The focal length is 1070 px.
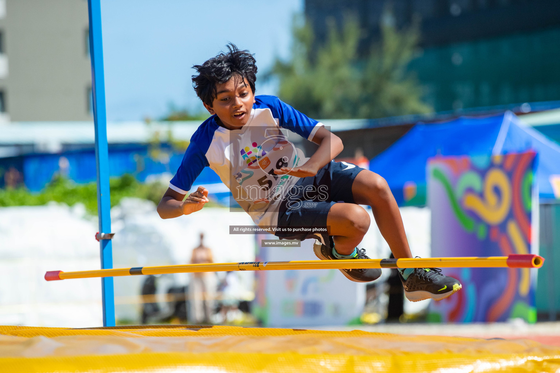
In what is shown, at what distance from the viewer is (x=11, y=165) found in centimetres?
3244

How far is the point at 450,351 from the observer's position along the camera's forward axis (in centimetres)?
476

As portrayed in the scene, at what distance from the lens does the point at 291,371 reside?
447cm

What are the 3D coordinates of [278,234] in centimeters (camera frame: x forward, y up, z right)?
(603, -27, -1)

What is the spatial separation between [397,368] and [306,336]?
1.19 metres

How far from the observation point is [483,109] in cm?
5531

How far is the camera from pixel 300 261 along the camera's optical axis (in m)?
5.48

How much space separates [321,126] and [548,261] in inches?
477

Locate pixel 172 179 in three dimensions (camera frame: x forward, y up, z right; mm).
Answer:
(6039, 38, -604)

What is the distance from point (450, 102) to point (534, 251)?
4740 centimetres

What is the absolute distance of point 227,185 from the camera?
632 centimetres

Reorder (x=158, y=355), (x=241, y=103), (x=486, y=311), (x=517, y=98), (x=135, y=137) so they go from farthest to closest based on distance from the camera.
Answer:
(x=517, y=98) > (x=135, y=137) > (x=486, y=311) > (x=241, y=103) > (x=158, y=355)

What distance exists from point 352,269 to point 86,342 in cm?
178

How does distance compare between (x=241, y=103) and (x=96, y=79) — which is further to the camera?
(x=96, y=79)

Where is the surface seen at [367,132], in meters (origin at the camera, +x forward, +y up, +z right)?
(23.92, 1.21, 1.94)

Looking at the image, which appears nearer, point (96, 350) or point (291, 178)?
point (96, 350)

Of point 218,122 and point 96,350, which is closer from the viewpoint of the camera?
point 96,350

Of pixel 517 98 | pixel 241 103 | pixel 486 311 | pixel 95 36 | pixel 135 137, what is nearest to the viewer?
pixel 241 103

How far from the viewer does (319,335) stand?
19.0 ft

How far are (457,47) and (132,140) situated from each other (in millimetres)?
27368

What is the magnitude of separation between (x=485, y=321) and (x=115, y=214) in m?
7.56

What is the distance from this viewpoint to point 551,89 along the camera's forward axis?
54.8 m

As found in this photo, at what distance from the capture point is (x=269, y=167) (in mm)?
6066
